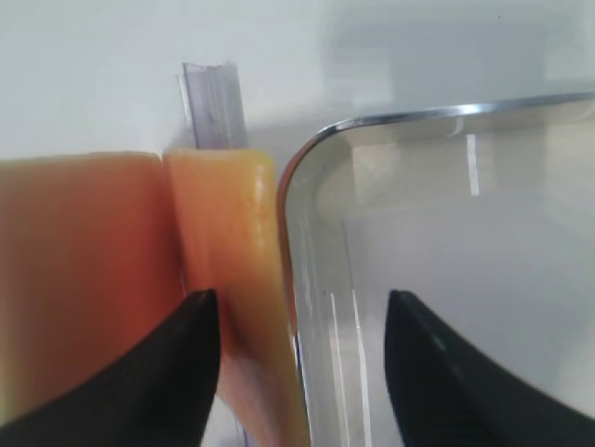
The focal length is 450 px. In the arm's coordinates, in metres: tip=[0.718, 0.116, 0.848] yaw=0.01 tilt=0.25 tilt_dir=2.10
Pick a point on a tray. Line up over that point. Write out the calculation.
Tray: pixel (415, 233)
Going straight down, the gripper lands at: (302, 308)
Gap right in the image ≈ 0.037 m
Gap up in the image ≈ 0.008 m
Image right, in the arm's axes = (cos(yaw), sin(yaw)) = (cos(0.01), sin(0.01)) = (1.000, 0.010)
Image up, in the arm's axes = (-sin(yaw), cos(yaw)) = (-0.010, 1.000)
Move = gap right · image right + gap up · image up = 0.037 · (1.000, 0.010) + 0.008 · (-0.010, 1.000) = (0.037, 0.008) m
Goal = tip + move = (0.718, 0.116) + (0.037, 0.008) = (0.755, 0.124) m
Distance to move = √(0.037² + 0.008²) = 0.038 m
Lined up before moving (within 0.02 m)? 0.038 ≥ 0.02, so no
